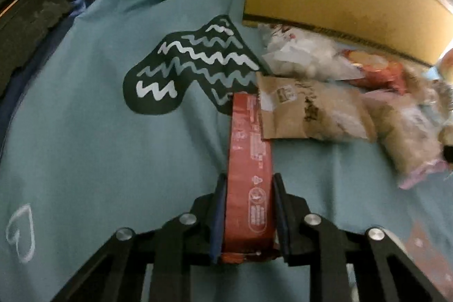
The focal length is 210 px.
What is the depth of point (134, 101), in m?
0.165
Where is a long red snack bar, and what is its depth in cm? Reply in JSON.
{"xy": [250, 228], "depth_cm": 9.5}
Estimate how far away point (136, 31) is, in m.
0.218
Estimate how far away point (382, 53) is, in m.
0.251
